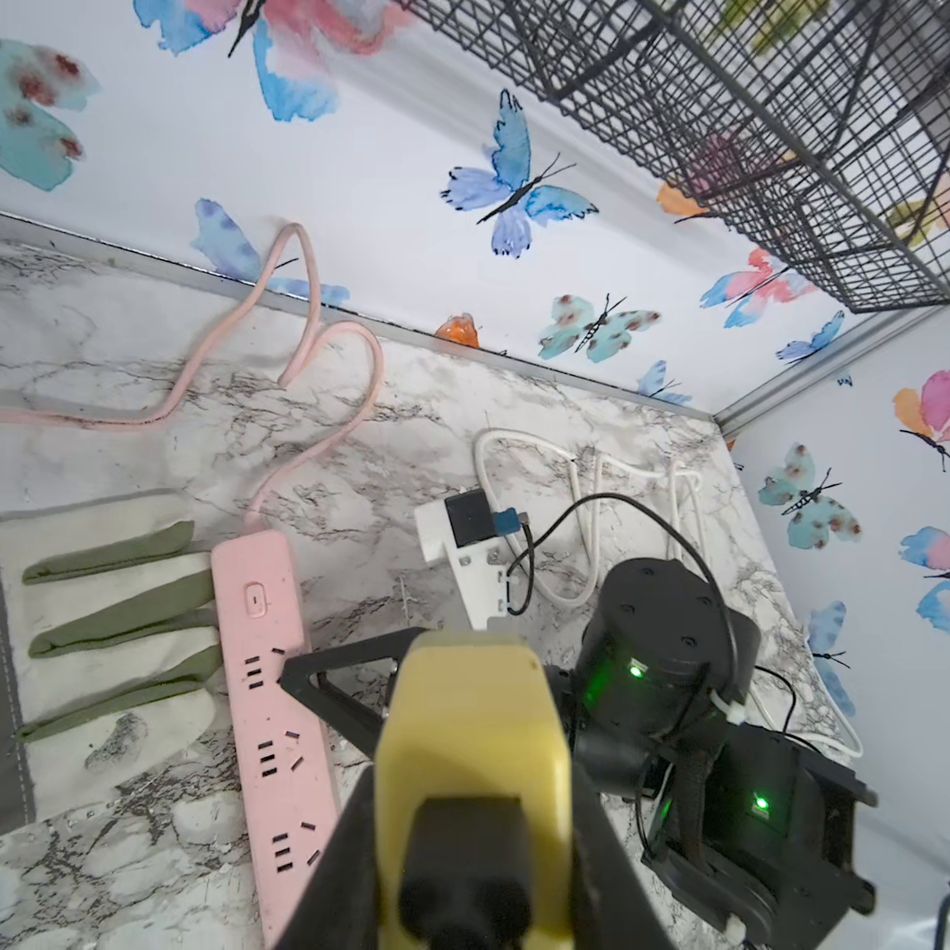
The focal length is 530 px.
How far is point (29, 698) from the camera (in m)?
0.253
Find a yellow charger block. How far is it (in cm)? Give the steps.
Position in the image: (470, 740)
Edge pixels: (375, 791), (571, 790)
Apparent size = √((571 - 375)² + (791 - 790)²) = 196 px
Actual size ≈ 2.5 cm
Depth = focal length · actual size / apparent size = 530 · 2.5 / 196 = 6.8 cm
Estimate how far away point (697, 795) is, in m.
0.204
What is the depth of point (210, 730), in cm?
29.5
